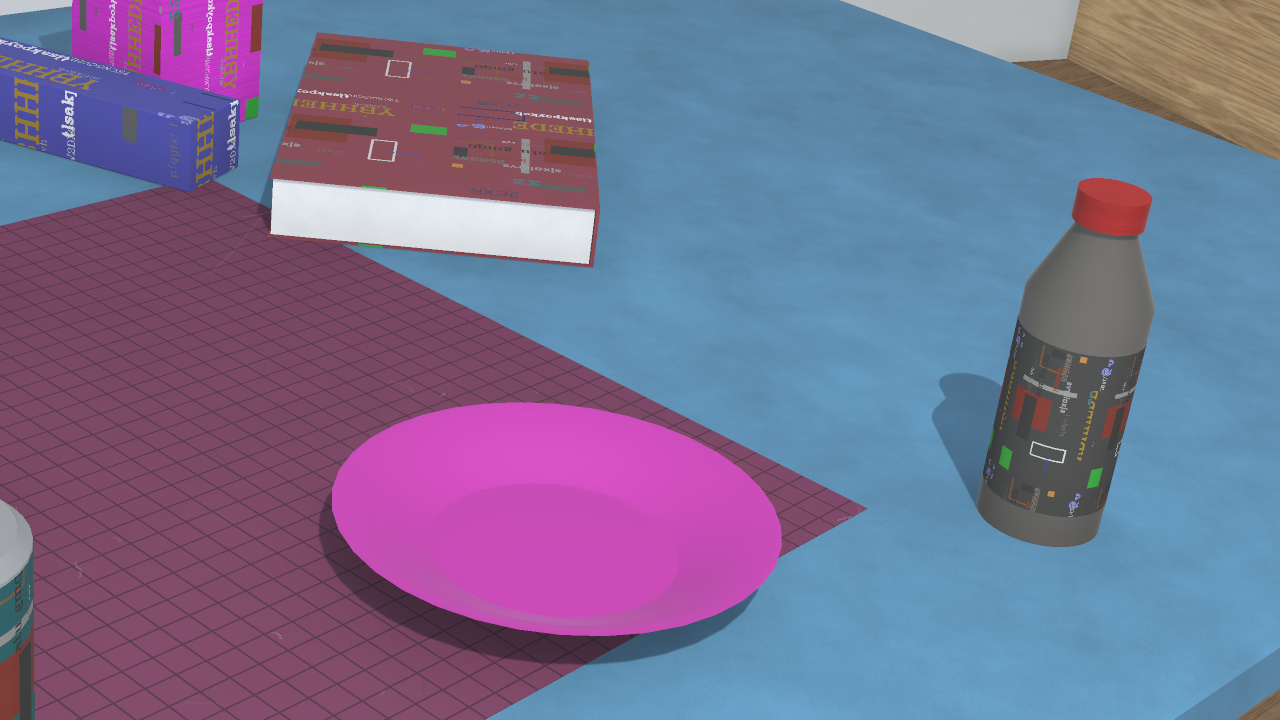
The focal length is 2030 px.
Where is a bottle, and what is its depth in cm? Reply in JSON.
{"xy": [1071, 373], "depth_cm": 82.5}
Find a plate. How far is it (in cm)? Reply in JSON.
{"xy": [556, 519], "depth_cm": 82.2}
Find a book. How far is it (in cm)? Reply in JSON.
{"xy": [440, 152], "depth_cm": 109.7}
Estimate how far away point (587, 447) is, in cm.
86.1
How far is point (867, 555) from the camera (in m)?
0.835
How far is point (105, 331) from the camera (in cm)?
93.2
